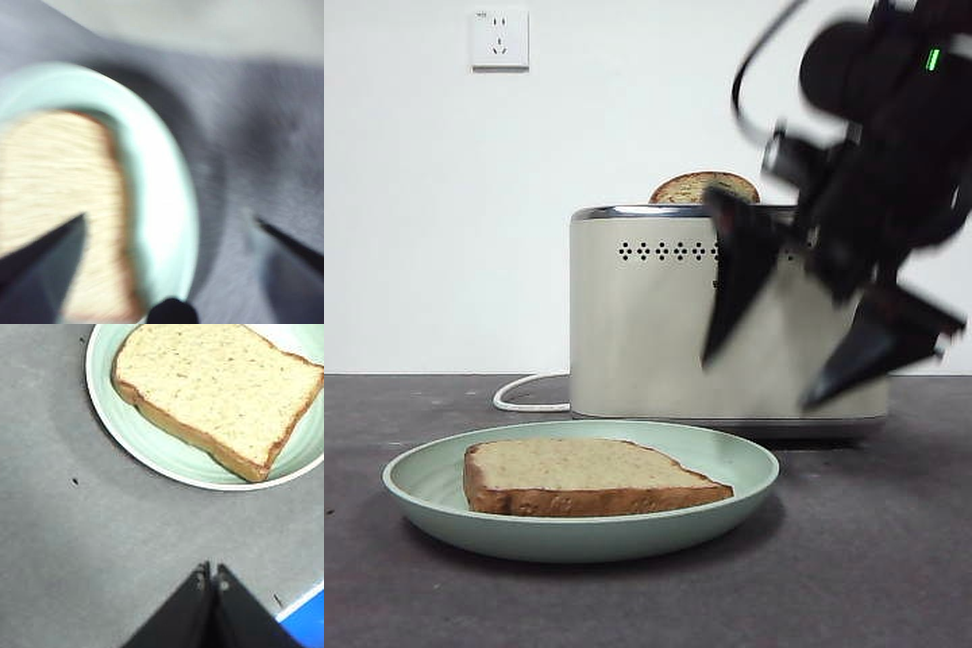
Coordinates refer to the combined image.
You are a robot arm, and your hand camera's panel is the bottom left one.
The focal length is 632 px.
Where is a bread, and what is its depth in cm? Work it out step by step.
Location: (218, 388)
Edges: (134, 331), (292, 428)
Size in pixels = √((292 - 134)² + (428 - 331)²) = 185 px
Real size ≈ 13.9 cm
Distance from the camera = focal length · real size / size in pixels = 632 · 13.9 / 185 = 47.5 cm
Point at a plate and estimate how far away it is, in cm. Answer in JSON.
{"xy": [313, 346], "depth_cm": 50.4}
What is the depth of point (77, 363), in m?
0.483
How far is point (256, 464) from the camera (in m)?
0.429
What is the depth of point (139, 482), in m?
0.444
